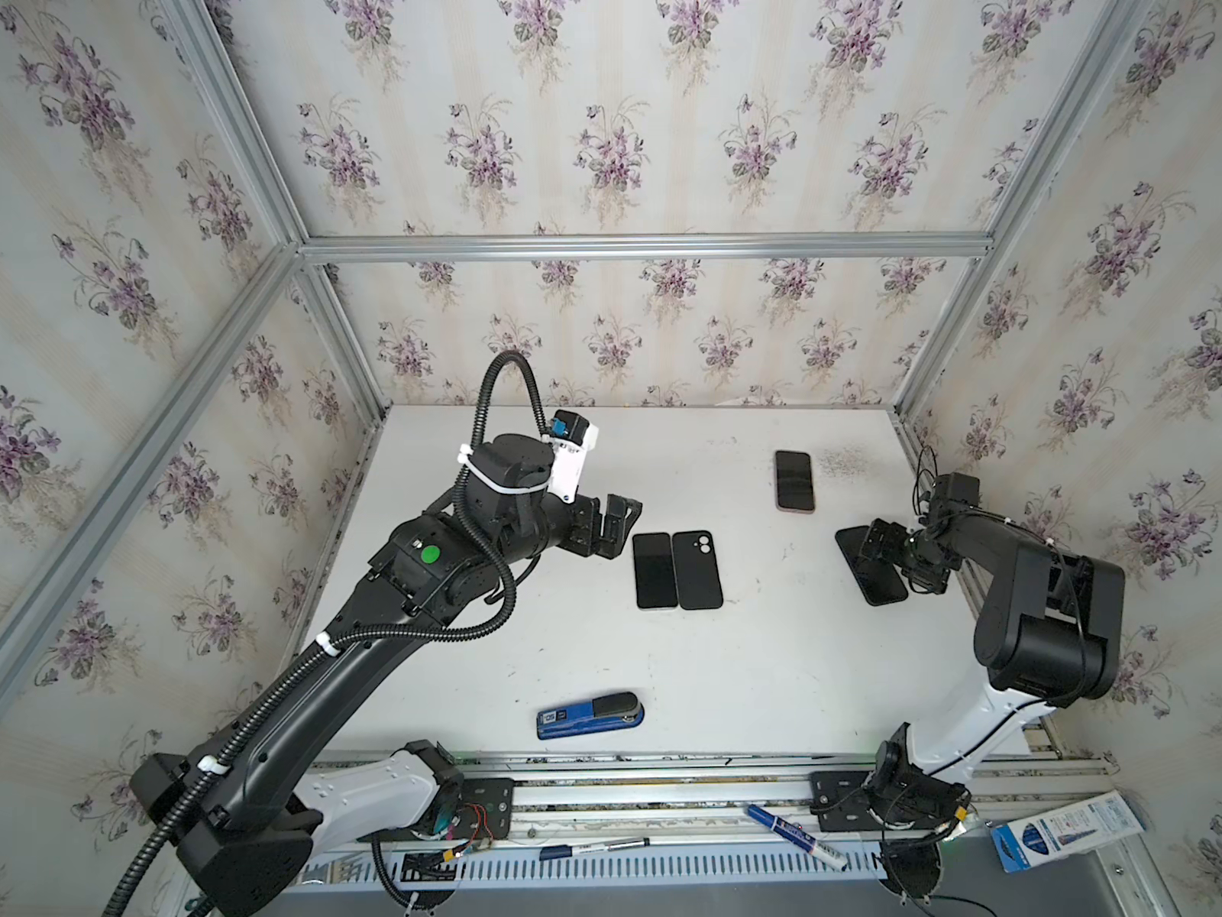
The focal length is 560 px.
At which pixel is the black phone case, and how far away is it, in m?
(699, 574), 0.979 m
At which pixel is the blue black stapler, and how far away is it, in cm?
(609, 711), 77.9 cm
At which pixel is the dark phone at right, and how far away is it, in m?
(791, 468), 1.140 m
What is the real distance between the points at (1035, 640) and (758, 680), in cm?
43.2
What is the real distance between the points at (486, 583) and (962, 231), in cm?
102.3
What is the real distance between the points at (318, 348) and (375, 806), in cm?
83.4
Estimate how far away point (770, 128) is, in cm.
89.1
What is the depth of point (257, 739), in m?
0.39
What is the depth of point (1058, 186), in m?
0.88
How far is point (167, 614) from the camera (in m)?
0.71
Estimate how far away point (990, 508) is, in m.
1.04
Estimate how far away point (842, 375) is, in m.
1.25
